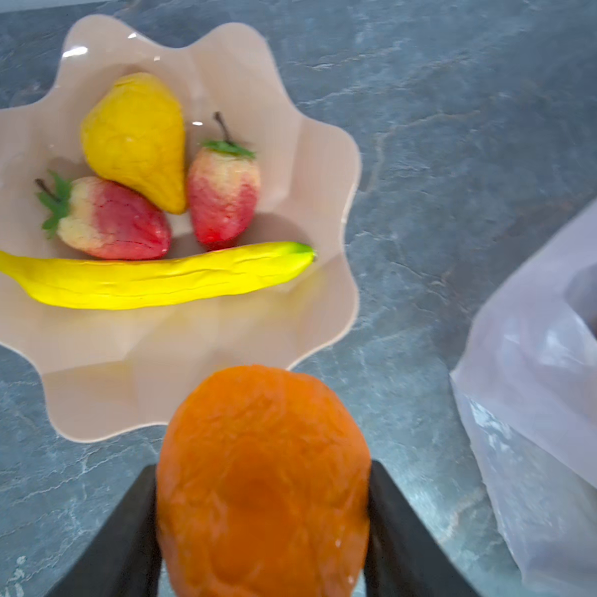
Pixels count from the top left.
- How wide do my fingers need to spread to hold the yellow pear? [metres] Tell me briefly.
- Probably around 0.061 m.
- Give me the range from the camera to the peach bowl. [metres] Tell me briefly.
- Roughly 0.237 m.
